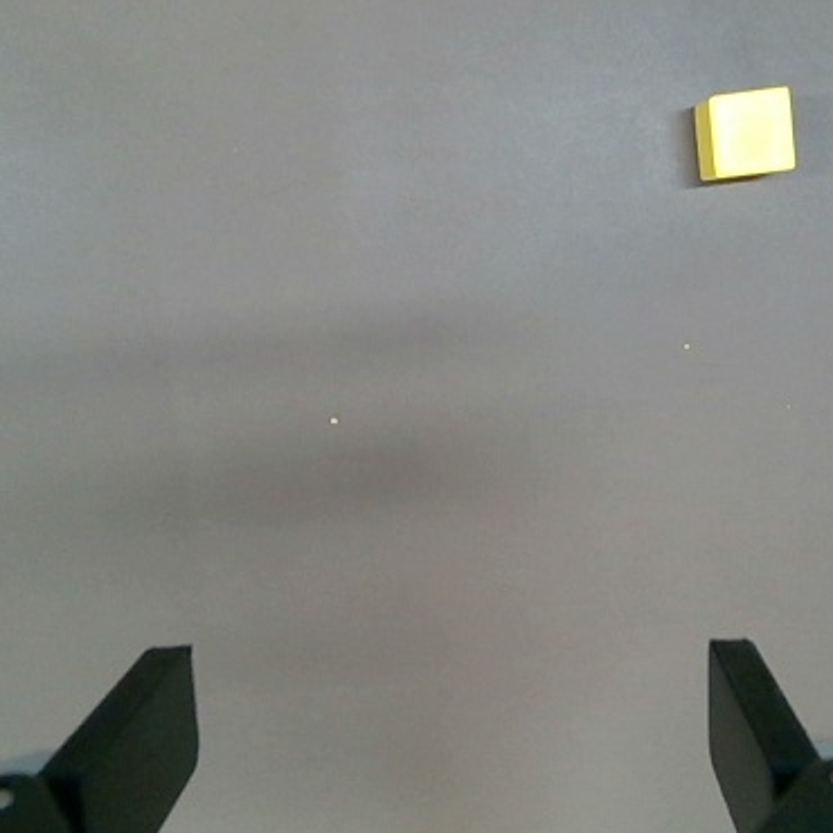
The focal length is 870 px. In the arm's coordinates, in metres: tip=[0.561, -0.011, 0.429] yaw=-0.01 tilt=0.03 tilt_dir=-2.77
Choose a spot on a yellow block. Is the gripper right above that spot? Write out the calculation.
Yellow block: at (741, 129)
Going straight down, the gripper lands at: (507, 347)
Offset right in the picture ≈ 0.145 m
Offset up in the picture ≈ 0.136 m
Picture right, in the arm's axes = (cos(yaw), sin(yaw)) = (cos(-0.01), sin(-0.01)) = (1.000, -0.010)
Picture up, in the arm's axes = (-sin(yaw), cos(yaw)) = (0.010, 1.000)
Move = offset right × picture right + offset up × picture up = 0.145 × (1.000, -0.010) + 0.136 × (0.010, 1.000) = (0.146, 0.135) m
Target = tip + move = (0.561, -0.011) + (0.146, 0.135) = (0.707, 0.124) m
Length of the move = √(0.146² + 0.135²) = 0.199 m
Lined up (within 0.02 m)? 0.199 ≥ 0.02, so no
